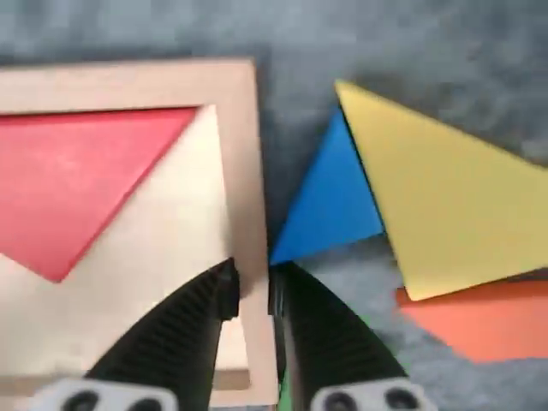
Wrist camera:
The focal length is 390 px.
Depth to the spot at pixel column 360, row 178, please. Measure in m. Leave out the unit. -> 0.102
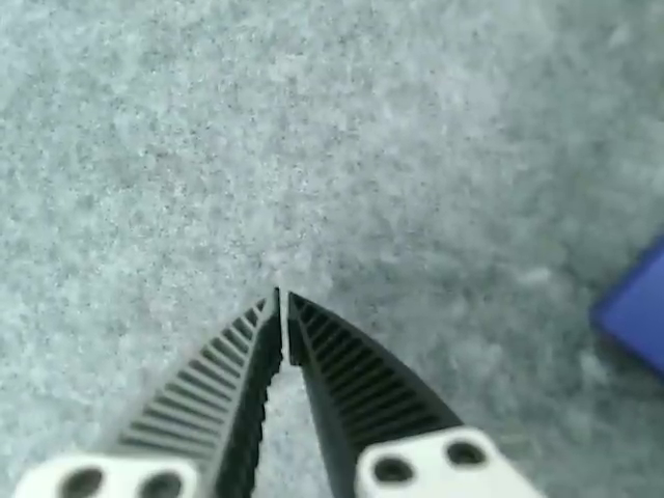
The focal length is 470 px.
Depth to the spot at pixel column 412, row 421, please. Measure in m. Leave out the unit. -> 0.083
